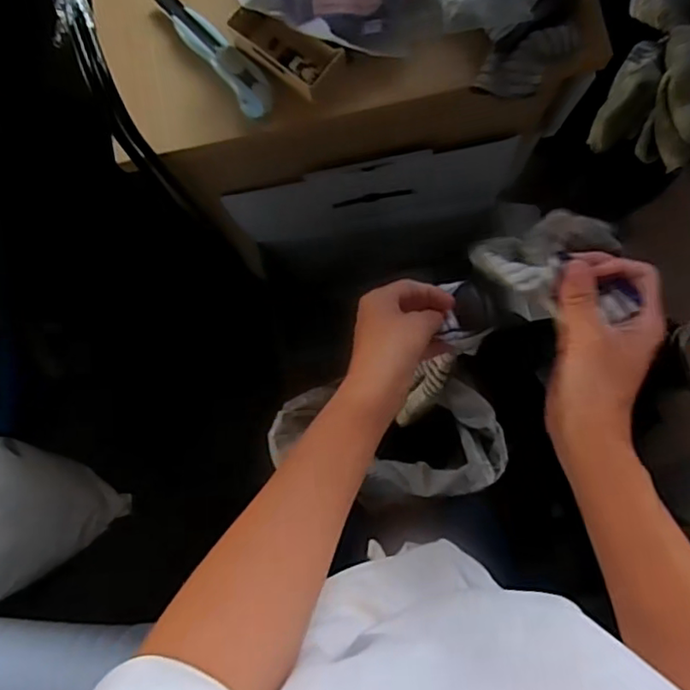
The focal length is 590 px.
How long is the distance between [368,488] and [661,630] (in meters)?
0.658

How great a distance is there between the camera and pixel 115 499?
1.305m

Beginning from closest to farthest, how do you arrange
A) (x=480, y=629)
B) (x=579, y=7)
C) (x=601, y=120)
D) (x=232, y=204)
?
(x=480, y=629)
(x=601, y=120)
(x=579, y=7)
(x=232, y=204)

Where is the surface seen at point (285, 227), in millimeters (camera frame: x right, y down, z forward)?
(-98, -193, 957)

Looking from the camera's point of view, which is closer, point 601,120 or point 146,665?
point 146,665

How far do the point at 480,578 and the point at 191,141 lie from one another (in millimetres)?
457

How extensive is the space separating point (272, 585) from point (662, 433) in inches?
48.88

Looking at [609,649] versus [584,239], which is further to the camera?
[584,239]

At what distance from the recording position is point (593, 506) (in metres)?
0.335

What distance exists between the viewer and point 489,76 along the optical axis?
1.789 ft

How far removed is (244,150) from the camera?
2.162 ft

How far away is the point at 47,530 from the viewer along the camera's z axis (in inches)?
48.20

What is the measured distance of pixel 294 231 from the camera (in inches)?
37.90

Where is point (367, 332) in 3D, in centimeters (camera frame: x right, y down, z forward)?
(1.5, -0.9, 39.5)

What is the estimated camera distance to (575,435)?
340mm

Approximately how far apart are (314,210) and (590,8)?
494 millimetres

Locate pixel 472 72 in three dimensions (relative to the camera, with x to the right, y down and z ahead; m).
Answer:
(0.124, -0.265, 0.568)

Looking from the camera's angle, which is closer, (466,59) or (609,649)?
(609,649)

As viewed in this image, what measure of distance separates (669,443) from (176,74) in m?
1.236

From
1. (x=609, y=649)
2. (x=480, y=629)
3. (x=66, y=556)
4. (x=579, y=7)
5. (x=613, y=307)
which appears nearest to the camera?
(x=609, y=649)

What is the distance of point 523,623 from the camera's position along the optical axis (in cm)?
30.4

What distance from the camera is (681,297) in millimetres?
1410

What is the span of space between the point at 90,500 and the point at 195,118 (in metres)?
1.009
